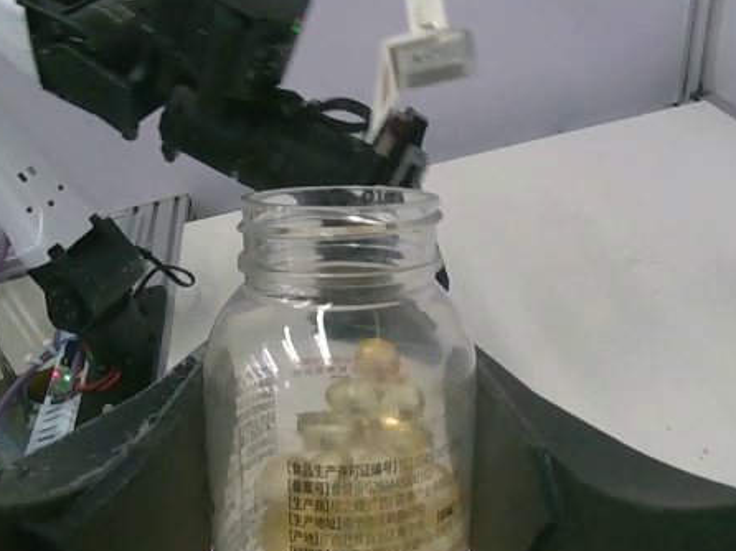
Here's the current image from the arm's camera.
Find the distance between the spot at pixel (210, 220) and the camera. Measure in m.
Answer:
0.827
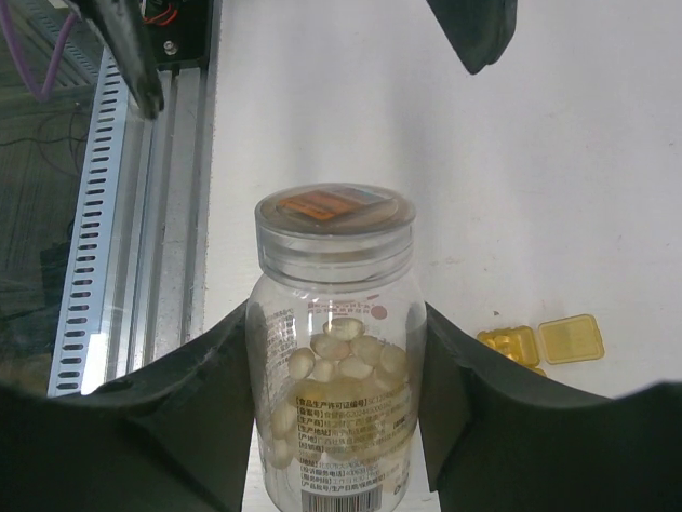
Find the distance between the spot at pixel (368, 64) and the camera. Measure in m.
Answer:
0.401
